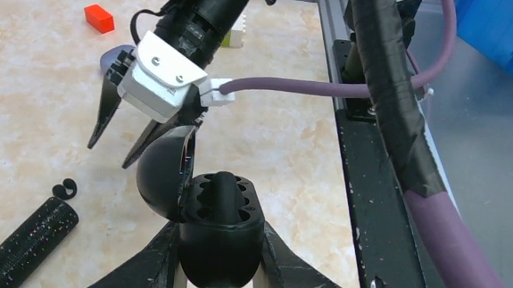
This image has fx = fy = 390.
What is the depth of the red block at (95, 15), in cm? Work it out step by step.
Actual size ≈ 6.0 cm
Edges: (85, 7), (113, 29)
Size in the image = √((113 − 85)² + (29 − 7)²) = 36 px
Distance = focal length × actual size / size in the image = 390 × 6.0 / 36 = 65.0 cm
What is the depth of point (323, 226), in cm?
43.4
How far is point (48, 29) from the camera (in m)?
0.636
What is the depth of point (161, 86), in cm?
26.2
